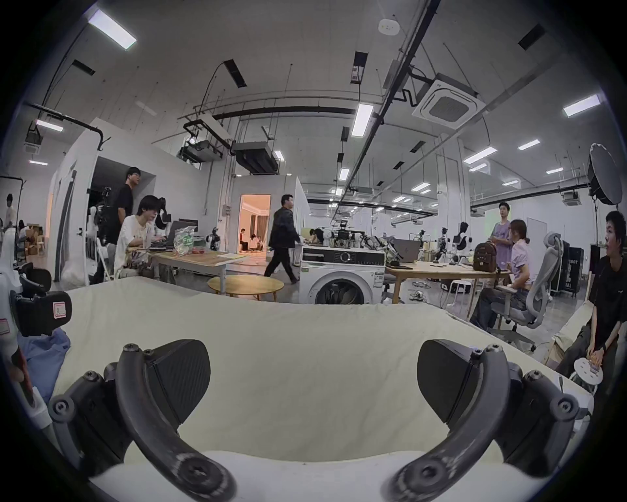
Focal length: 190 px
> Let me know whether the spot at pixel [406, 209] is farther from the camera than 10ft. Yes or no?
yes
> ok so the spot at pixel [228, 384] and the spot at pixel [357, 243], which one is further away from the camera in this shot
the spot at pixel [357, 243]
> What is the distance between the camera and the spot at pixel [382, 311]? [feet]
2.8ft
